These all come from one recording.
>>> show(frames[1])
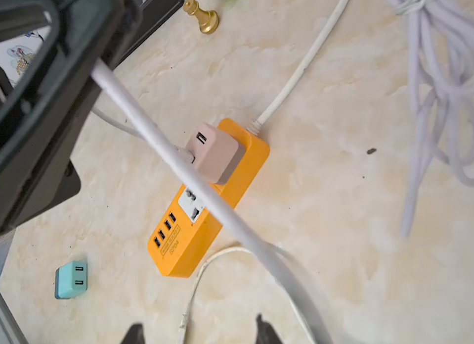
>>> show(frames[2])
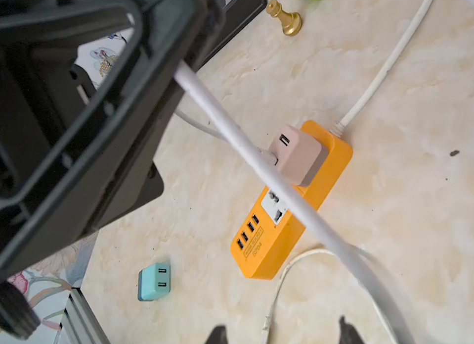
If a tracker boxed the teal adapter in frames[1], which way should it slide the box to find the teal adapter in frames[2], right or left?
Right.
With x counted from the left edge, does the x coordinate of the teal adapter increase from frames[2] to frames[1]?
No.
